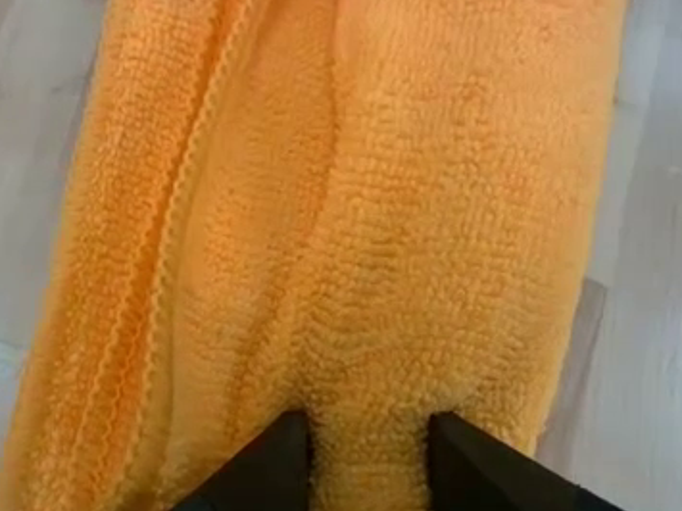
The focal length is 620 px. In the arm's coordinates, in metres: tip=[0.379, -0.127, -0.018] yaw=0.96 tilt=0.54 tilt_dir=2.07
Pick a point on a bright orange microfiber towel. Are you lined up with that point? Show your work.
Bright orange microfiber towel: at (323, 243)
Spot straight below the gripper: (358, 440)
Error right in the image ~ -0.010 m
Error up in the image ~ 0.032 m
Image right, in the arm's axes = (cos(yaw), sin(yaw)) = (cos(0.96), sin(0.96)) = (0.574, 0.819)
Image up, in the arm's axes = (-sin(yaw), cos(yaw)) = (-0.819, 0.574)
Move = error right * image right + error up * image up = -0.010 * (0.574, 0.819) + 0.032 * (-0.819, 0.574) = (-0.032, 0.010) m
Target = tip + move = (0.379, -0.127) + (-0.032, 0.010) = (0.347, -0.117) m
Distance to move = sqrt((-0.032)**2 + 0.010**2) = 0.034 m
Lined up (within 0.02 m)? 0.034 >= 0.02, so no
